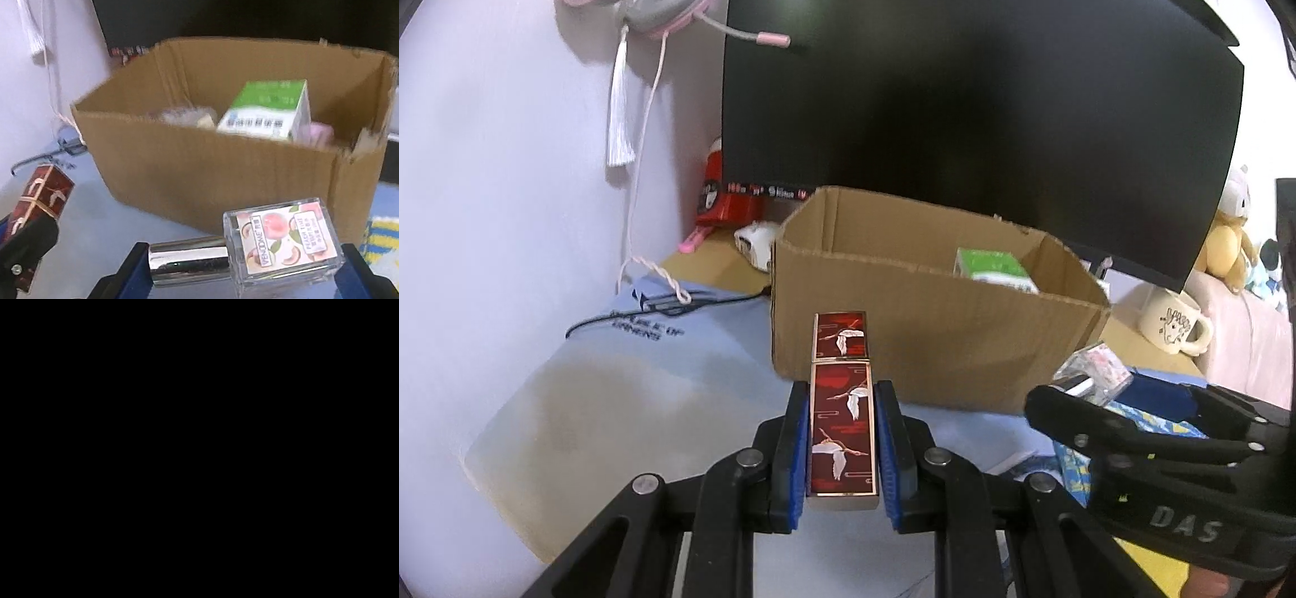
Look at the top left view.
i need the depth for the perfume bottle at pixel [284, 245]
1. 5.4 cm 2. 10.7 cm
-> 2.
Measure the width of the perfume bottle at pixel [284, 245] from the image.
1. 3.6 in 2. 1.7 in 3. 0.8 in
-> 2.
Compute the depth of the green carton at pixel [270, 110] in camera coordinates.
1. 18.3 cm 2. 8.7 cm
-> 1.
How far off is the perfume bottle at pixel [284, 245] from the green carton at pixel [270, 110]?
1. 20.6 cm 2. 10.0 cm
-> 2.
